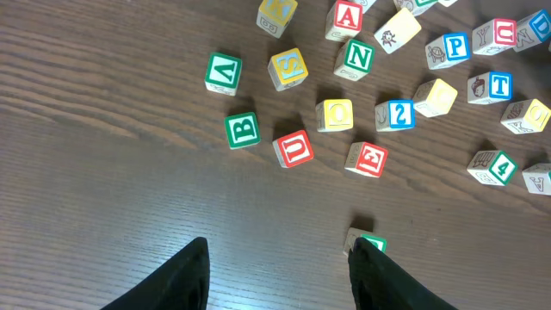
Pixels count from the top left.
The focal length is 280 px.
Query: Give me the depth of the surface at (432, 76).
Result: 33.4 cm
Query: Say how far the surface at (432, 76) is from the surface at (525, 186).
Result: 18.8 cm
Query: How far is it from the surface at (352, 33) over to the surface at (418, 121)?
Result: 13.1 cm
